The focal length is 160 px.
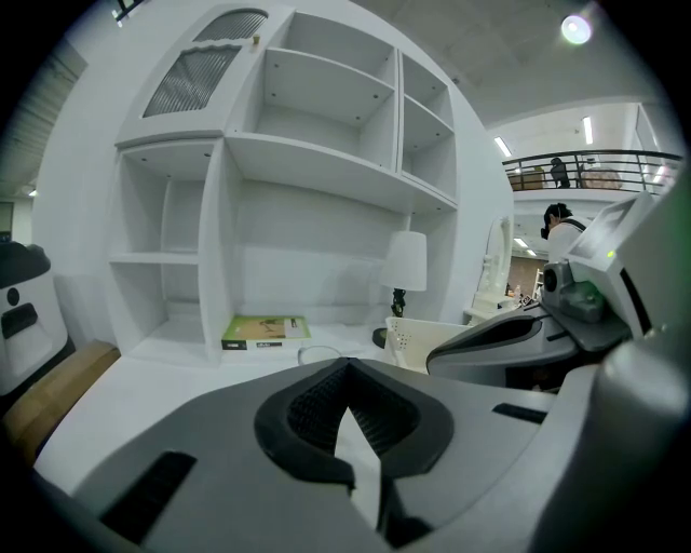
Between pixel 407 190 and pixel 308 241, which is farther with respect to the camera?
pixel 308 241

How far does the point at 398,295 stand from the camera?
538mm

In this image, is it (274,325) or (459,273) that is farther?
(459,273)

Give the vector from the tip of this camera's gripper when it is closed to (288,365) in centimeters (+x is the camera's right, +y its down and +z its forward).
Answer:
(-14.8, 16.2, 25.7)

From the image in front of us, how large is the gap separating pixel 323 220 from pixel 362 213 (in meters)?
0.165

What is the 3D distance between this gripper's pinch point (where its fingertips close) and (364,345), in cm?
45.3

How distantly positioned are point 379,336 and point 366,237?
39.2 cm

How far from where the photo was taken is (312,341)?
48.1 cm

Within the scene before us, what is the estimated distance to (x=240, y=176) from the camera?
15.33 inches

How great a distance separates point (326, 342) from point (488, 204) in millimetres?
1518

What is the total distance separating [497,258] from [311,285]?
149.3 centimetres

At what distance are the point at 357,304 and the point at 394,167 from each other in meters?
0.524

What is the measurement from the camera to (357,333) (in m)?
0.604

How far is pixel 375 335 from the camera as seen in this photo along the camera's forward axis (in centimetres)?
56.1

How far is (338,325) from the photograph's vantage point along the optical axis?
62.5cm

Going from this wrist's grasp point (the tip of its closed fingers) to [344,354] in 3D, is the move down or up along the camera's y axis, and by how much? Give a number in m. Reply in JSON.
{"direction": "down", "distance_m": 0.166}

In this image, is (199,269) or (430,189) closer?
(199,269)

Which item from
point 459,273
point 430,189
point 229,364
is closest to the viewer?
point 229,364

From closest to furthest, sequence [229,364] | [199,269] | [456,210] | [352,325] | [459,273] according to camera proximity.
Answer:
1. [199,269]
2. [229,364]
3. [456,210]
4. [352,325]
5. [459,273]

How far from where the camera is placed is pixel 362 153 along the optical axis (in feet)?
1.672

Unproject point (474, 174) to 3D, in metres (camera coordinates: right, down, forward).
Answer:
(0.902, -0.732, 0.843)

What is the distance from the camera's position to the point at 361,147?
51.7cm

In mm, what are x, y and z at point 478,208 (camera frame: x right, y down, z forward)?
(953, -501, 918)

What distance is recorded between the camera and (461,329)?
381mm

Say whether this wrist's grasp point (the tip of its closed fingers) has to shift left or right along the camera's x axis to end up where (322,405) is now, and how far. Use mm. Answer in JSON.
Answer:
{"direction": "left", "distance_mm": 20}

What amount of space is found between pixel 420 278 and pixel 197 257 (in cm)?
55.6

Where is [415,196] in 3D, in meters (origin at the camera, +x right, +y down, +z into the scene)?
(0.223, -0.265, 0.464)
